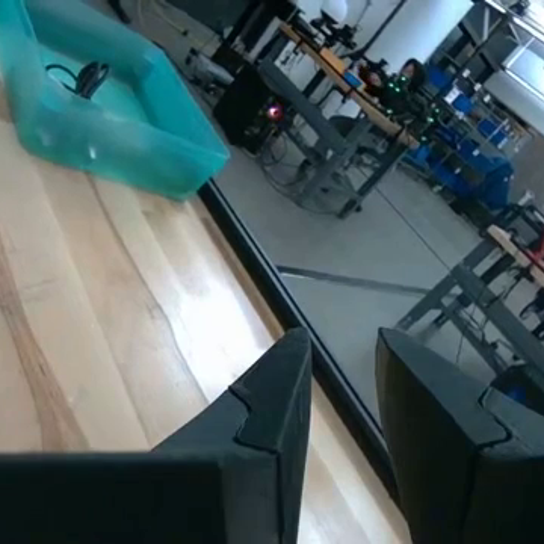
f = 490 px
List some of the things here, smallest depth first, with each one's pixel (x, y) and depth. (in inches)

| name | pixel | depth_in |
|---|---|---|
| black cable | [91, 77] | 18.0 |
| wooden workbench | [330, 64] | 133.7 |
| black cable | [286, 189] | 134.4 |

